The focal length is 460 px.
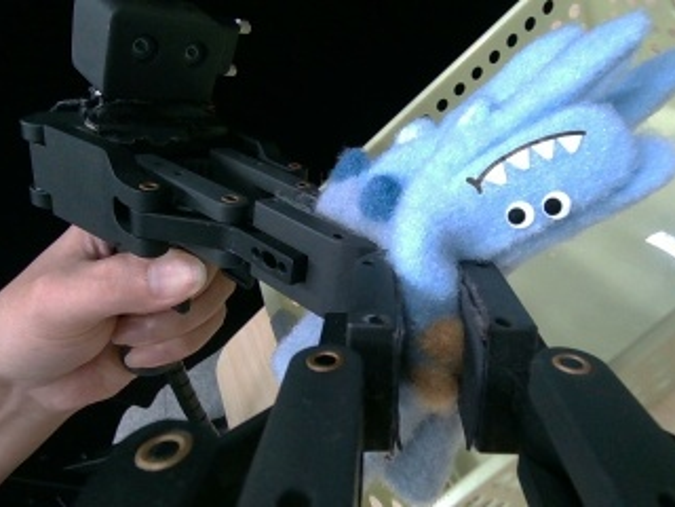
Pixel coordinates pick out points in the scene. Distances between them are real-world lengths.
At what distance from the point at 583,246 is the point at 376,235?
18.6 centimetres

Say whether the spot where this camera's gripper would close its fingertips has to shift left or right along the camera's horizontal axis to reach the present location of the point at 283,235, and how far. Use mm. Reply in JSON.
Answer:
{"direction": "left", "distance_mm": 33}

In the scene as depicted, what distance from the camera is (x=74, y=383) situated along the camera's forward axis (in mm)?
201

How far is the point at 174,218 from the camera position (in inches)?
5.14

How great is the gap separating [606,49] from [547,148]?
2.6 cm

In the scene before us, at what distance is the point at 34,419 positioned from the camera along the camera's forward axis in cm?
21.9

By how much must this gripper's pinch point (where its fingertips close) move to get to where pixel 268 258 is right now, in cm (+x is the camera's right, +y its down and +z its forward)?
(-3.8, -0.5, 2.4)

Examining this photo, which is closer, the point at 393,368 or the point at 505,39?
the point at 393,368

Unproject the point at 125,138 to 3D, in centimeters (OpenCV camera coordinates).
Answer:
(-6.7, -3.7, 15.2)

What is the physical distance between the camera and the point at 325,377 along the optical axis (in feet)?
0.21

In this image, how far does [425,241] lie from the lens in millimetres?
93

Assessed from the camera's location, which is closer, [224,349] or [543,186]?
[543,186]

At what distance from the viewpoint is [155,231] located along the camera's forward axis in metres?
0.13

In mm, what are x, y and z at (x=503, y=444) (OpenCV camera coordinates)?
(27, 31, 73)

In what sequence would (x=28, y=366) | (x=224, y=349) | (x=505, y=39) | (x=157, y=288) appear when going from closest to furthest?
(x=157, y=288) < (x=28, y=366) < (x=505, y=39) < (x=224, y=349)

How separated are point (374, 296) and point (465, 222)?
1.05 inches

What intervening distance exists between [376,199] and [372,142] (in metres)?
0.19

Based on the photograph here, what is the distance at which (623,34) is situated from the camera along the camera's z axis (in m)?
0.09

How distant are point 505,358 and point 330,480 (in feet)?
0.12

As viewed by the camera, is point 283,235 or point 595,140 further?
point 283,235

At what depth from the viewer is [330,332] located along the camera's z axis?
0.08 meters

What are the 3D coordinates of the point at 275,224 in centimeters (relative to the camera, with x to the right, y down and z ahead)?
(-1.7, -0.8, 13.3)

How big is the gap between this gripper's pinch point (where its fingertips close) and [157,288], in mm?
91

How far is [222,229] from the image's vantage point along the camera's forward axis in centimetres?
13.2

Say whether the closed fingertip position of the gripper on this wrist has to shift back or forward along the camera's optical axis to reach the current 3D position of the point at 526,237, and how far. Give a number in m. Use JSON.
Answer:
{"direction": "back", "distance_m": 0.022}

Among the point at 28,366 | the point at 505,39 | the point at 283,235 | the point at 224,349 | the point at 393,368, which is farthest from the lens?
the point at 224,349

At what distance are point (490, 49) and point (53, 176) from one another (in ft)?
0.82
